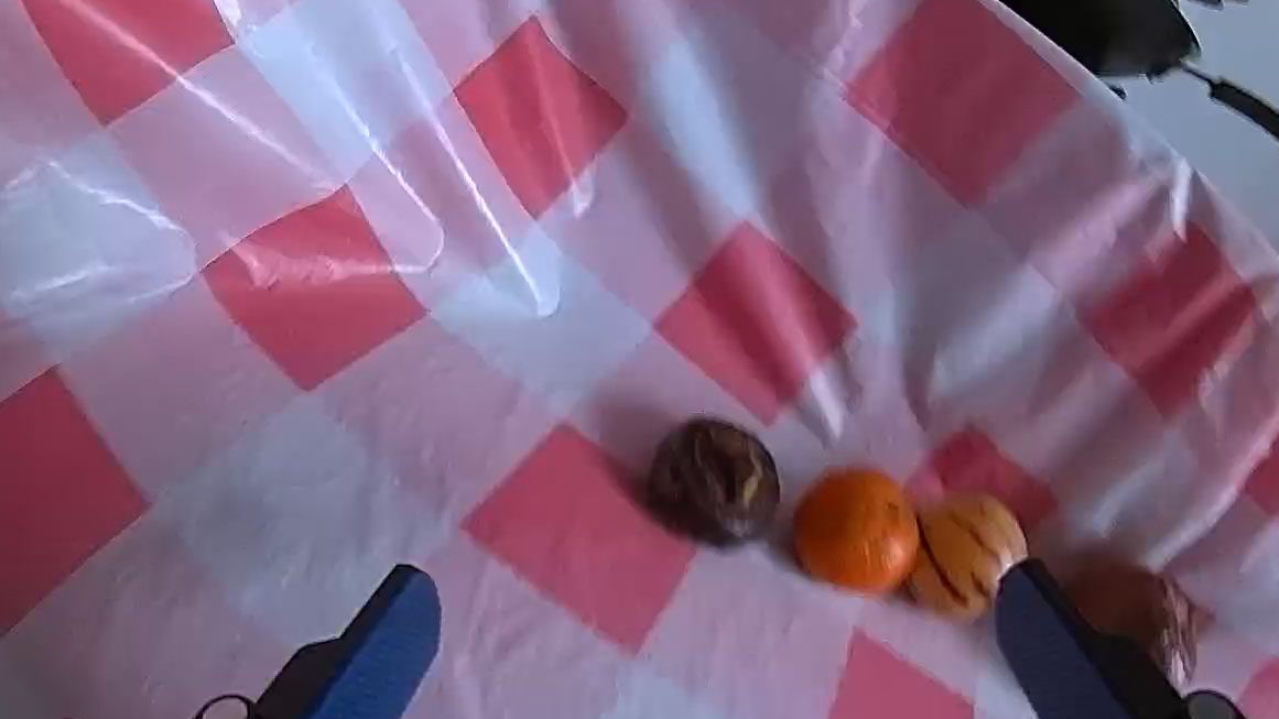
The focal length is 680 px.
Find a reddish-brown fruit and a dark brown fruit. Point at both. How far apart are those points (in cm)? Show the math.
Reddish-brown fruit: at (1131, 607), depth: about 21.2 cm
Dark brown fruit: at (715, 480), depth: about 19.2 cm
Difference in the image plane: about 16.7 cm
Depth difference = 21.2 - 19.2 = 2.0 cm
Distance = sqrt(difference in the image plane^2 + depth difference^2) = sqrt(16.7^2 + 2.0^2) = 16.8 cm
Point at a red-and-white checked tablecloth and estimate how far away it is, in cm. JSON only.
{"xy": [305, 296], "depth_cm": 17.9}
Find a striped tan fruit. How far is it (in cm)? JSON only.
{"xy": [968, 549], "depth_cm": 20.7}
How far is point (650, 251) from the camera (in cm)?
24.2
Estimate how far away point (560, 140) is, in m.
0.230
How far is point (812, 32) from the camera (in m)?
0.198
